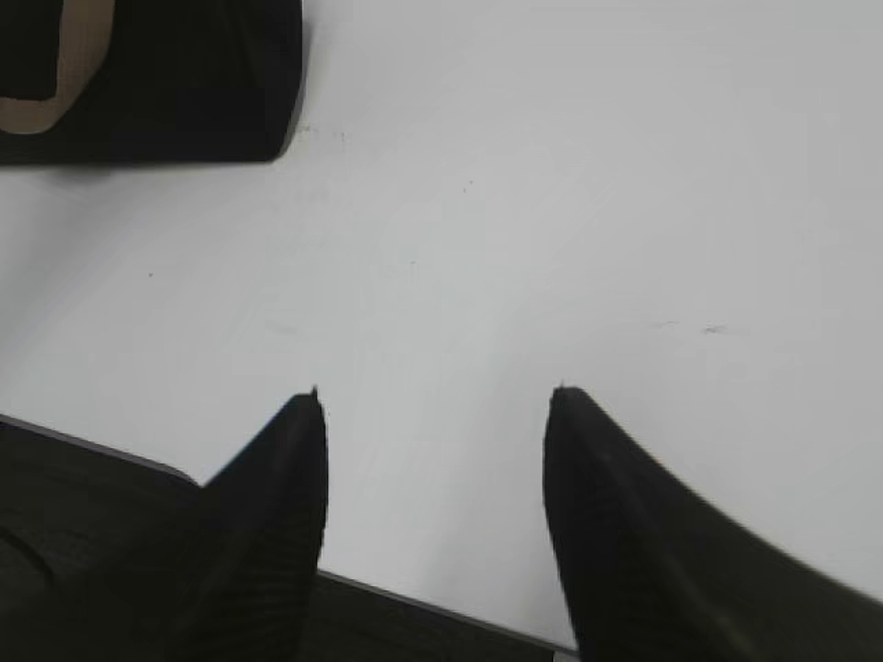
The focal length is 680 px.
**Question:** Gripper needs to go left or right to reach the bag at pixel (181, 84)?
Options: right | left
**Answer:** left

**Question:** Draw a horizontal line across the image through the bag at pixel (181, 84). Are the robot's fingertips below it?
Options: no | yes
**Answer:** yes

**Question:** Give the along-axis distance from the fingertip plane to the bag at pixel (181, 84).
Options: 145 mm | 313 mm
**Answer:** 313 mm

